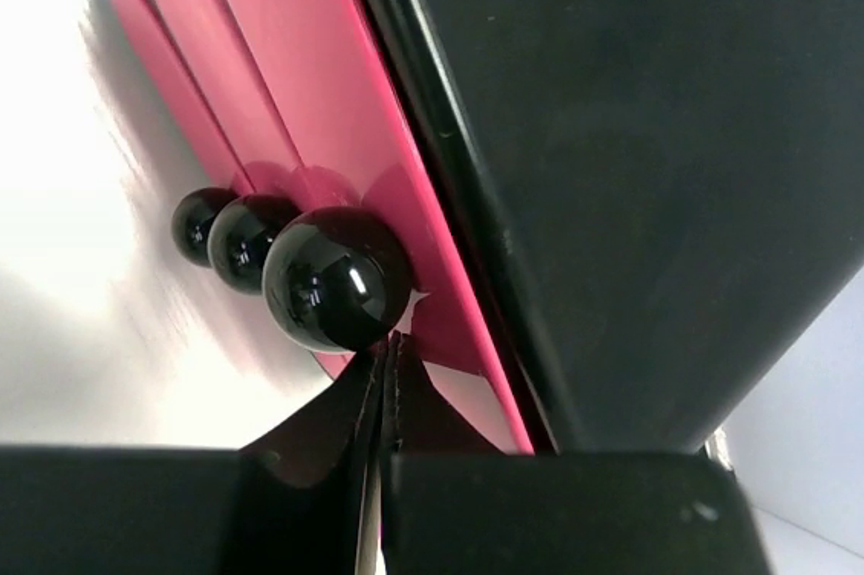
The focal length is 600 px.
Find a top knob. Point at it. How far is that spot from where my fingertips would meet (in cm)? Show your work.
Where the fingertips would meet: pixel (389, 348), depth: about 14.9 cm
Top knob: pixel (337, 282), depth: about 11.3 cm
Forward = object depth - fingertip depth = 11.3 - 14.9 = -3.6 cm
Right of the fingertips: about -0.8 cm
Down from the fingertips: about -1.6 cm
Total distance = sqrt(forward^2 + right^2 + down^2) = sqrt((-3.6)^2 + (-0.8)^2 + (-1.6)^2) = 4.0 cm
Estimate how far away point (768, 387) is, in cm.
47.3
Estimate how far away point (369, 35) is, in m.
0.092
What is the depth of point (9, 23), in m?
0.210
